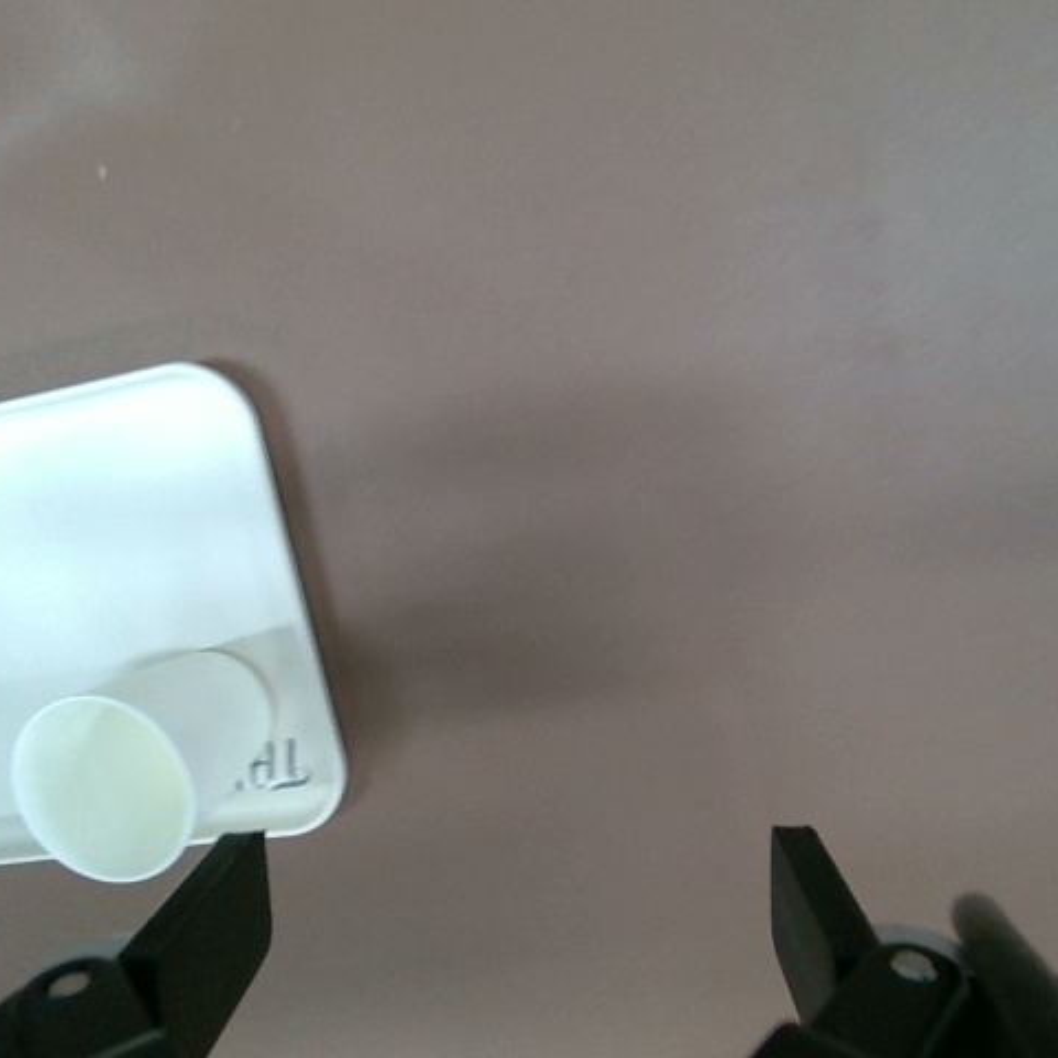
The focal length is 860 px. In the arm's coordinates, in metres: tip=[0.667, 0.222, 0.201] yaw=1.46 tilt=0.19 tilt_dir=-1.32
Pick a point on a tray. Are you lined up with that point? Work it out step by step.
Tray: pixel (65, 530)
Spot straight below the gripper: (632, 586)
Offset right in the image ≈ -0.265 m
Offset up in the image ≈ 0.021 m
Image right, in the arm's axes = (cos(yaw), sin(yaw)) = (cos(1.46), sin(1.46)) = (0.111, 0.994)
Image up, in the arm's axes = (-sin(yaw), cos(yaw)) = (-0.994, 0.111)
Move = offset right * image right + offset up * image up = -0.265 * (0.111, 0.994) + 0.021 * (-0.994, 0.111) = (-0.050, -0.261) m
Goal = tip + move = (0.667, 0.222) + (-0.050, -0.261) = (0.617, -0.039) m
Distance to move = sqrt((-0.050)^2 + (-0.261)^2) = 0.266 m
Lined up (within 0.02 m)? 0.266 >= 0.02, so no
